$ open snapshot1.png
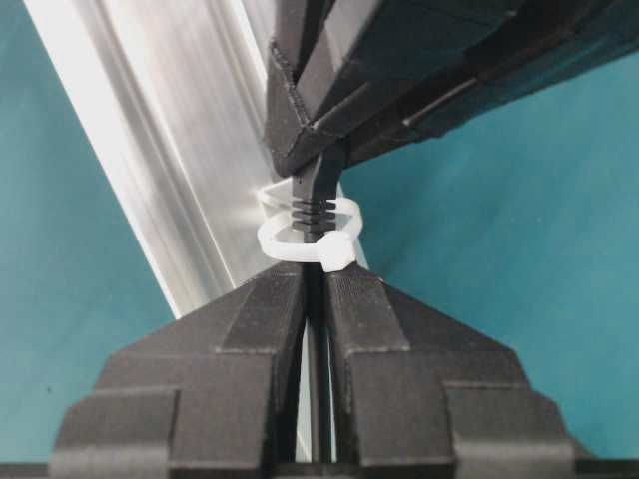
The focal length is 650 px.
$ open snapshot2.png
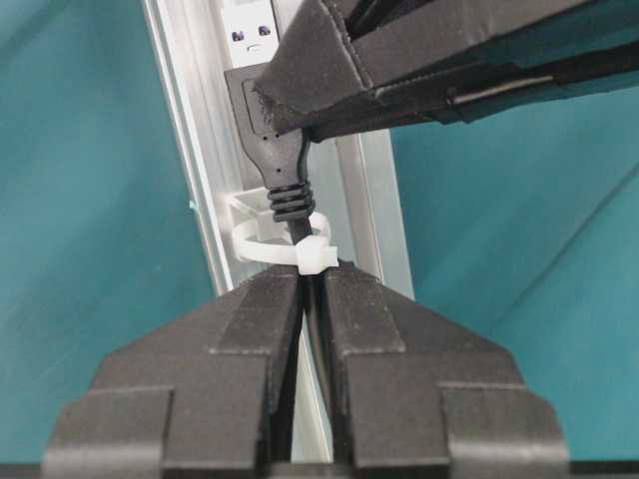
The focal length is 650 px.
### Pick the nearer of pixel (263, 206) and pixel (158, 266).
Pixel (263, 206).

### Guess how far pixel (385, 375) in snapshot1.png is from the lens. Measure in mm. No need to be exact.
86 millimetres.

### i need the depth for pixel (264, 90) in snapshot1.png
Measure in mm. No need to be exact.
175 millimetres.

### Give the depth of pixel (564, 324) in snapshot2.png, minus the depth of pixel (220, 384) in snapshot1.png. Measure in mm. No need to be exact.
193 millimetres.

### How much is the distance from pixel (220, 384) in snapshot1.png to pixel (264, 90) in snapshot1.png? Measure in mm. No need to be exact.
109 millimetres.

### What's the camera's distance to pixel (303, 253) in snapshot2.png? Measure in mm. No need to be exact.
135 millimetres.

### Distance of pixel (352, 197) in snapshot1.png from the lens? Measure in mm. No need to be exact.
223 millimetres.

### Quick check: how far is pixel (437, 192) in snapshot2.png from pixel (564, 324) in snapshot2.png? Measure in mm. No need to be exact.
90 millimetres.

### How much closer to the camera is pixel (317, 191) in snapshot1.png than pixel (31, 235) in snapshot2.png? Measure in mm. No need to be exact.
56 millimetres.

